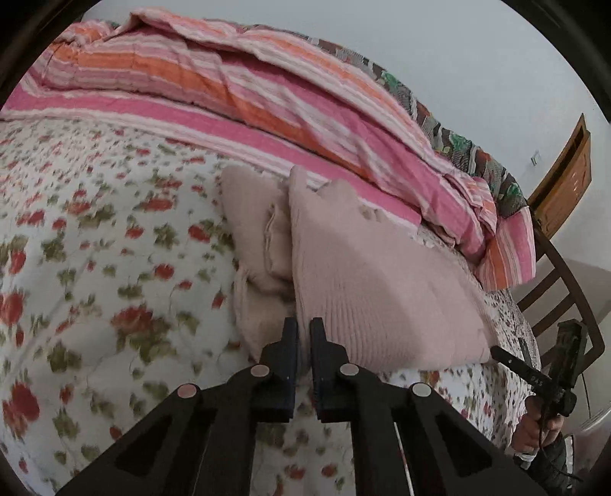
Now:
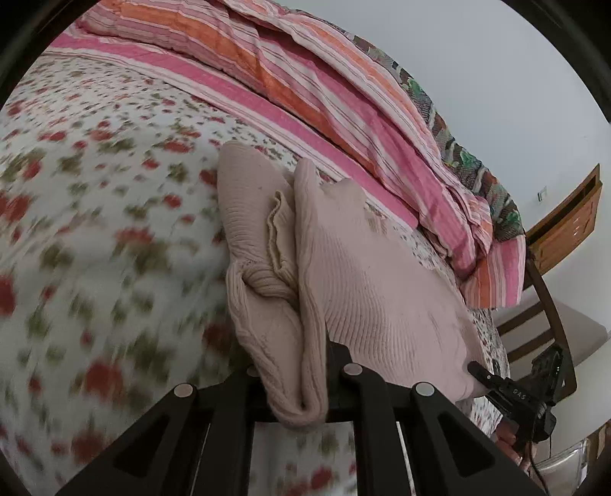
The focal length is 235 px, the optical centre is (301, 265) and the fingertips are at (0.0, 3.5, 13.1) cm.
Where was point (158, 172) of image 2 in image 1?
[144, 239]
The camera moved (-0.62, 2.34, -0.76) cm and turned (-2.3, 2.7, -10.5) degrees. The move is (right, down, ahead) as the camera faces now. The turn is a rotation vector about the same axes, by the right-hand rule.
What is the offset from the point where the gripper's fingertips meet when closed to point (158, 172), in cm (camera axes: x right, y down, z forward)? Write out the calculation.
Same point in image 1: (144, 239)
Lens distortion: too large to triangulate
Depth: about 13.6 cm
Right of the camera: about -10.3 cm
Down from the camera: about -6.7 cm
From the fingertips = (right, down, depth) - fingertips = (-10.3, -6.7, 13.6) - (0.0, 3.5, 13.1) = (-10.3, -10.2, 0.5) cm
If I closed now, would that point be between the fingertips? no
